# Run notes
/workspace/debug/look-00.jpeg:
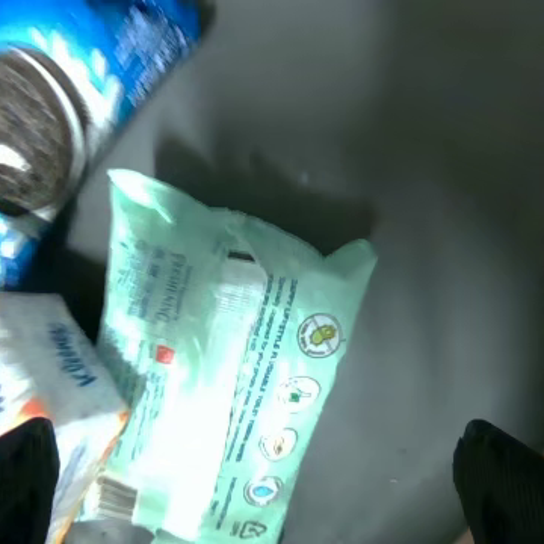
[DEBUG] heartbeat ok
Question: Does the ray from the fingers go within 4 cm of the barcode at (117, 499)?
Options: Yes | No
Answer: No

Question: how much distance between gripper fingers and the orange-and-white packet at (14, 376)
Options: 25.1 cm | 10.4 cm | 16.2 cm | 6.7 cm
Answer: 6.7 cm

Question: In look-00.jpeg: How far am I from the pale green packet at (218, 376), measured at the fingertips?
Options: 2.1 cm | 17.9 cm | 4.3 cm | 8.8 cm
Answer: 4.3 cm

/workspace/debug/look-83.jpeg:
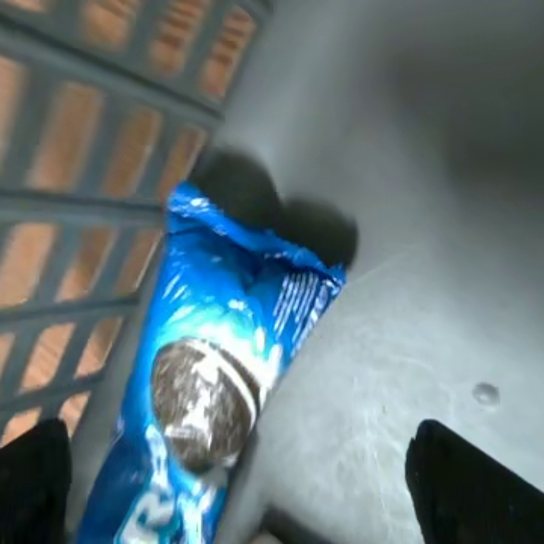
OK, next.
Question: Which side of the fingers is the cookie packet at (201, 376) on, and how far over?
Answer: Left: 1.0 cm

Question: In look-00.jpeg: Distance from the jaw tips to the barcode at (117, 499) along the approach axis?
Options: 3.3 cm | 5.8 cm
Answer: 3.3 cm

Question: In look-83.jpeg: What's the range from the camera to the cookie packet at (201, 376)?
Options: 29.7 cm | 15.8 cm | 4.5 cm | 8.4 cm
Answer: 15.8 cm

